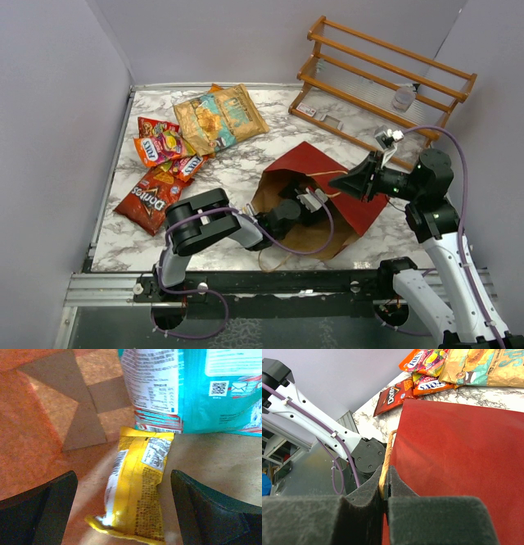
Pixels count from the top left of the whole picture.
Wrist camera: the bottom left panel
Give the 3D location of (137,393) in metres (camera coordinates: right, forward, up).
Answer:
(0.006, 0.160, 0.048)

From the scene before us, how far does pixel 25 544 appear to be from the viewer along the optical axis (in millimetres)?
75

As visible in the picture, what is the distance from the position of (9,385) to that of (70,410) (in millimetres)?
62

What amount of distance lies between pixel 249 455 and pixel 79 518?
17.6cm

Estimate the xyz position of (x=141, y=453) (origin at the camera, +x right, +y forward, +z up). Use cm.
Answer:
(1.0, 16.9, -0.6)

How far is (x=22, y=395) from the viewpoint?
0.18m

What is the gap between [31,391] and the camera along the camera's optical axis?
190 millimetres

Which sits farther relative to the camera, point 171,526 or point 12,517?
point 171,526

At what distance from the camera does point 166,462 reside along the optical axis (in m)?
0.18

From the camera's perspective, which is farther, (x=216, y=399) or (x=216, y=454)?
(x=216, y=454)

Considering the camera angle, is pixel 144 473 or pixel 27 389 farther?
pixel 27 389

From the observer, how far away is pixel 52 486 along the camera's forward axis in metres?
0.10

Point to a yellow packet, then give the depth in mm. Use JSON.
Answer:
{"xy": [137, 490], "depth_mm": 151}

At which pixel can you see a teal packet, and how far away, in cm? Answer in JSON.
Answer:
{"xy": [198, 382], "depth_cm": 13.5}

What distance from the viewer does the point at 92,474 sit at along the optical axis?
0.20 meters

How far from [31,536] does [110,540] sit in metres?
0.09

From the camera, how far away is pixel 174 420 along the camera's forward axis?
168 millimetres

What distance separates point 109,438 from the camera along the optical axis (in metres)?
0.22

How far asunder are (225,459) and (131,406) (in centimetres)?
11.2
